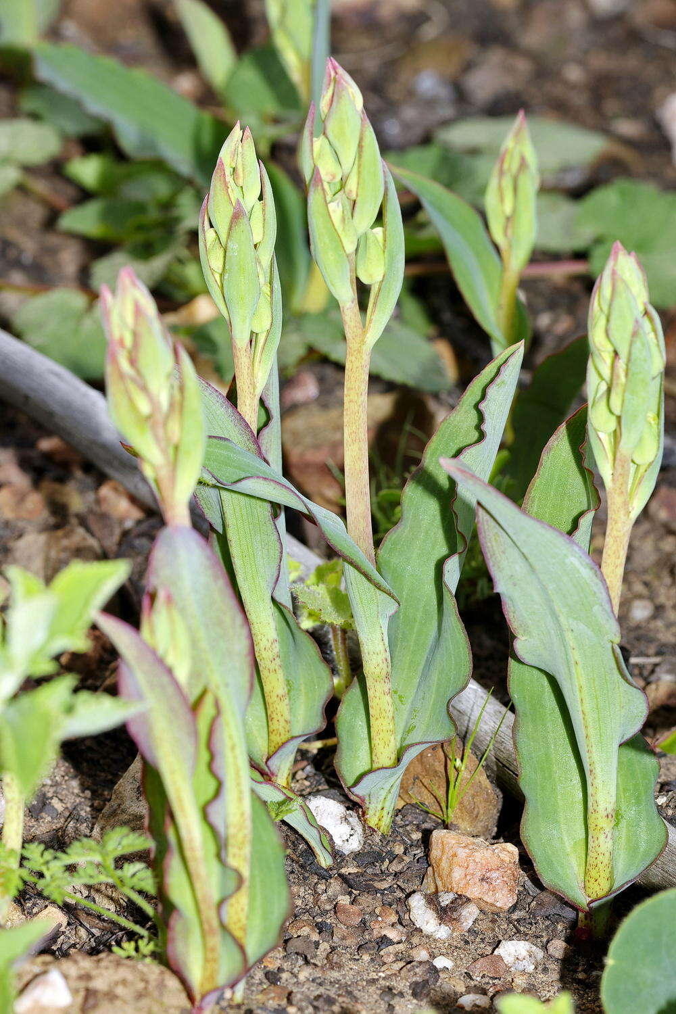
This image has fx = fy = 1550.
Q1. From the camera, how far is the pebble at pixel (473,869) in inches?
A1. 13.2 inches, roughly.

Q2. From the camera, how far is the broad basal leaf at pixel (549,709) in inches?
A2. 12.5 inches, roughly.

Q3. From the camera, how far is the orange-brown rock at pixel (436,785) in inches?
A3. 14.3 inches, roughly.

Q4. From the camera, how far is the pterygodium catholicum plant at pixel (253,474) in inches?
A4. 11.8 inches, roughly.

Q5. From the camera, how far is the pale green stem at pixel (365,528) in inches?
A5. 12.8 inches, roughly.

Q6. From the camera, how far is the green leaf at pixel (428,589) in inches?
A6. 13.1 inches, roughly.

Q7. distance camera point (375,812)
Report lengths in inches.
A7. Approximately 13.7 inches.

